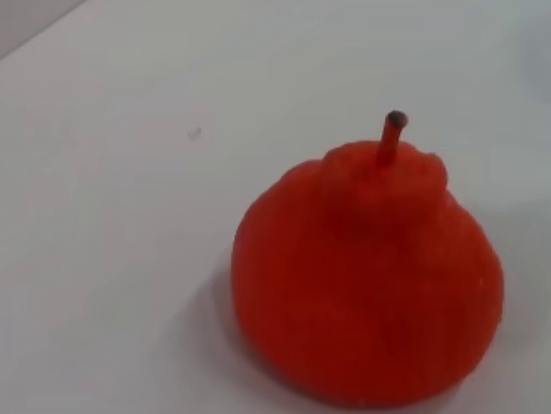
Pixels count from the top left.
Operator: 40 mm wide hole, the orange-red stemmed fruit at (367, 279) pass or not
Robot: nope
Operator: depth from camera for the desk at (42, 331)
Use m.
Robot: 0.338
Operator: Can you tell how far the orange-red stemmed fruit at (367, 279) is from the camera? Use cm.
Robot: 29.2
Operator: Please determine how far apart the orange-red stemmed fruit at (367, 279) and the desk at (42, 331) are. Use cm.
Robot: 11.3
